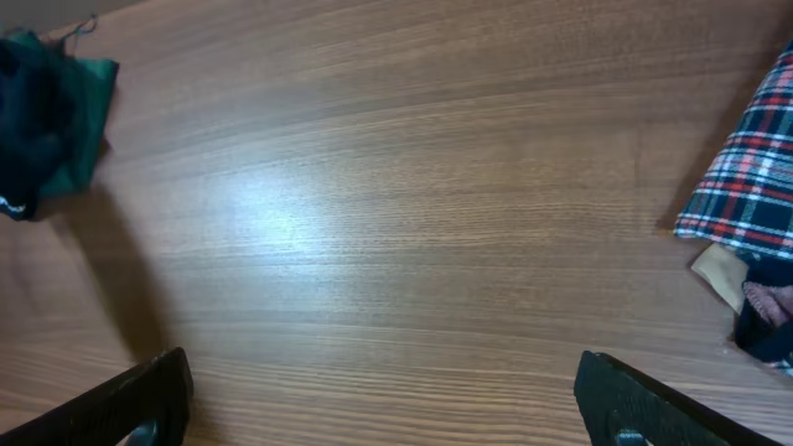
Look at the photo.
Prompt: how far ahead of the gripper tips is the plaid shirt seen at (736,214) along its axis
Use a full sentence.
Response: The fingertips would draw even with the plaid shirt seen at (736,214) after a forward move of 8.2 in.

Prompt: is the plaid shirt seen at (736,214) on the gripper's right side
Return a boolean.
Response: true

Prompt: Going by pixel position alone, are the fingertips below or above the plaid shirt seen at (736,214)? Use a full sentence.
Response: The fingertips appear below the plaid shirt seen at (736,214) in the frame.

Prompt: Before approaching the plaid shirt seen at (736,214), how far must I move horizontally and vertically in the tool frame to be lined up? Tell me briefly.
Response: Go 10.3 in to the right and 2.0 in down.

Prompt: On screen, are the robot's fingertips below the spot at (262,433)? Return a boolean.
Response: False.

